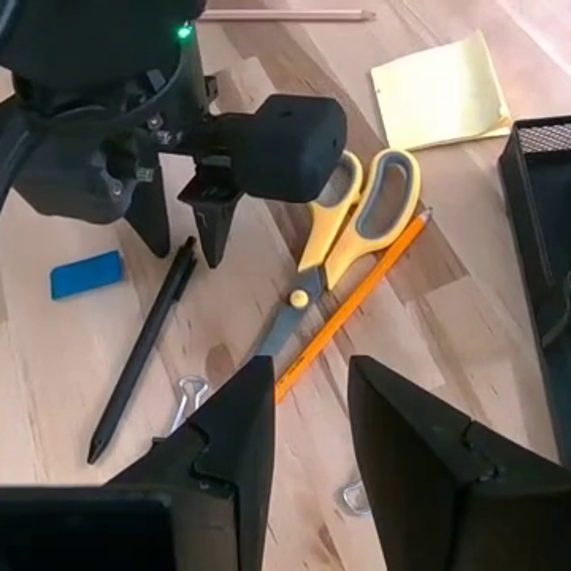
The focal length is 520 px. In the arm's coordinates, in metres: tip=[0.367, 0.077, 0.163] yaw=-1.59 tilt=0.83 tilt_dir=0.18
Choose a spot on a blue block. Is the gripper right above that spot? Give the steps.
Blue block: at (89, 275)
Where the gripper would land: (360, 466)
Gap right in the image: about -0.161 m
Gap up in the image: about 0.117 m
Image right, in the arm's axes = (cos(yaw), sin(yaw)) = (cos(-1.59), sin(-1.59)) = (-0.019, -1.000)
Image up, in the arm's axes = (-sin(yaw), cos(yaw)) = (1.000, -0.019)
Move = gap right * image right + gap up * image up = -0.161 * (-0.019, -1.000) + 0.117 * (1.000, -0.019) = (0.120, 0.159) m
Goal = tip + move = (0.367, 0.077) + (0.120, 0.159) = (0.487, 0.236) m
Distance to move = sqrt(0.120^2 + 0.159^2) = 0.199 m
Lined up (within 0.02 m)? 0.199 >= 0.02, so no
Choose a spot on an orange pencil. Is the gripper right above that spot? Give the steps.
Orange pencil: at (416, 224)
Where the gripper would land: (360, 466)
Gap right in the image: about 0.042 m
Gap up in the image: about 0.135 m
Image right, in the arm's axes = (cos(yaw), sin(yaw)) = (cos(-1.59), sin(-1.59)) = (-0.019, -1.000)
Image up, in the arm's axes = (-sin(yaw), cos(yaw)) = (1.000, -0.019)
Move = gap right * image right + gap up * image up = 0.042 * (-0.019, -1.000) + 0.135 * (1.000, -0.019) = (0.134, -0.045) m
Goal = tip + move = (0.367, 0.077) + (0.134, -0.045) = (0.501, 0.032) m
Distance to move = sqrt(0.134^2 + (-0.045)^2) = 0.141 m
Lined up (within 0.02 m)? 0.141 >= 0.02, so no
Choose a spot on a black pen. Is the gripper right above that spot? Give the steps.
Black pen: at (184, 262)
Where the gripper would land: (360, 466)
Gap right in the image: about -0.097 m
Gap up in the image: about 0.120 m
Image right, in the arm's axes = (cos(yaw), sin(yaw)) = (cos(-1.59), sin(-1.59)) = (-0.019, -1.000)
Image up, in the arm's axes = (-sin(yaw), cos(yaw)) = (1.000, -0.019)
Move = gap right * image right + gap up * image up = -0.097 * (-0.019, -1.000) + 0.120 * (1.000, -0.019) = (0.122, 0.095) m
Goal = tip + move = (0.367, 0.077) + (0.122, 0.095) = (0.489, 0.172) m
Distance to move = sqrt(0.122^2 + 0.095^2) = 0.155 m
Lined up (within 0.02 m)? 0.155 >= 0.02, so no
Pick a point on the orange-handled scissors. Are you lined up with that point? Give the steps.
Orange-handled scissors: at (346, 237)
Where the gripper would land: (360, 466)
Gap right in the image: about 0.002 m
Gap up in the image: about 0.127 m
Image right, in the arm's axes = (cos(yaw), sin(yaw)) = (cos(-1.59), sin(-1.59)) = (-0.019, -1.000)
Image up, in the arm's axes = (-sin(yaw), cos(yaw)) = (1.000, -0.019)
Move = gap right * image right + gap up * image up = 0.002 * (-0.019, -1.000) + 0.127 * (1.000, -0.019) = (0.127, -0.004) m
Goal = tip + move = (0.367, 0.077) + (0.127, -0.004) = (0.494, 0.073) m
Distance to move = sqrt(0.127^2 + (-0.004)^2) = 0.127 m
Lined up (within 0.02 m)? 0.127 >= 0.02, so no
